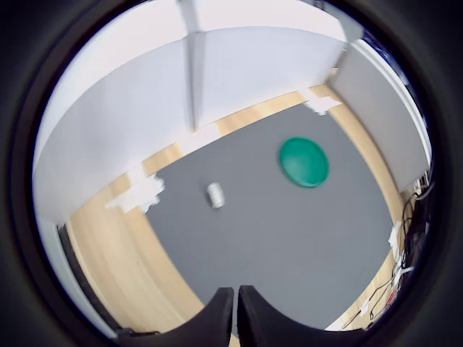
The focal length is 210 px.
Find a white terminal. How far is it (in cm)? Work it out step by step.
Location: (215, 196)
Edges: (211, 183), (220, 207)
Size in the image = √((220 - 211)² + (207 - 183)²) = 26 px
Physical size ≈ 3.2 cm
Distance = focal length · physical size / size in the image = 210 · 3.2 / 26 = 25.8 cm
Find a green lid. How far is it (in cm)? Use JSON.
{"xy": [304, 161], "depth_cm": 30.2}
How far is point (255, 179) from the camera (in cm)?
28.5
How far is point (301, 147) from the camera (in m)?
0.311
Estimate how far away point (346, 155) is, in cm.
32.4
